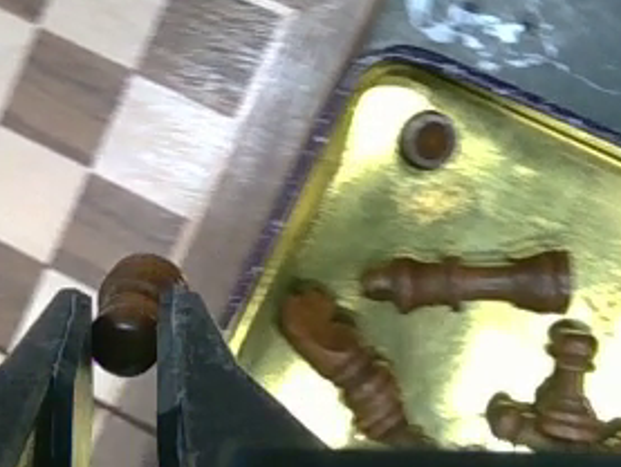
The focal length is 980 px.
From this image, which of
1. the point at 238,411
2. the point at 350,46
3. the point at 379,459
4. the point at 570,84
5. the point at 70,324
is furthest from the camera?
the point at 570,84

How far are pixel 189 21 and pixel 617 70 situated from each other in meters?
0.12

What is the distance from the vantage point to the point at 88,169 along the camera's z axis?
10.41 inches

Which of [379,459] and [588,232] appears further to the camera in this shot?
[588,232]

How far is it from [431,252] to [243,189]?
0.06 m

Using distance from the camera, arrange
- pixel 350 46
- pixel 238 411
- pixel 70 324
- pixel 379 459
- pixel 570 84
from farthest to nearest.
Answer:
pixel 570 84, pixel 350 46, pixel 70 324, pixel 238 411, pixel 379 459

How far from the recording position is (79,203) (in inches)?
10.45

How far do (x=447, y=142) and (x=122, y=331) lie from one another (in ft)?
0.51

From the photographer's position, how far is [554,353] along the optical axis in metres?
0.28

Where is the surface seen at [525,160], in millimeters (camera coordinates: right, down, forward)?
(58, -20, 276)

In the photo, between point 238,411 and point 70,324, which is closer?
point 238,411

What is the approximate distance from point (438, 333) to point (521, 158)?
5.4 cm

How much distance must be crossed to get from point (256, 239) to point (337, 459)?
228mm

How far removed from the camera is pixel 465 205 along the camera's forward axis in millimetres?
278

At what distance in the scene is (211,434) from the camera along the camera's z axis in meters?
0.09

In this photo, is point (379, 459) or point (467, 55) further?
point (467, 55)

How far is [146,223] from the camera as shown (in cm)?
26.5

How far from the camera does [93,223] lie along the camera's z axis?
0.871 feet

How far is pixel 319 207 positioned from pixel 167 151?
0.05 meters

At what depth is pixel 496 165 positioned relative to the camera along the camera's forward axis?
0.908 ft

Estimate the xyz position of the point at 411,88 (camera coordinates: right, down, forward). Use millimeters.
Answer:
(27, -40, 275)

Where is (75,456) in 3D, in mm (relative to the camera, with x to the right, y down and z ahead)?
(-26, 24, 103)

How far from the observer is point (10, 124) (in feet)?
0.87
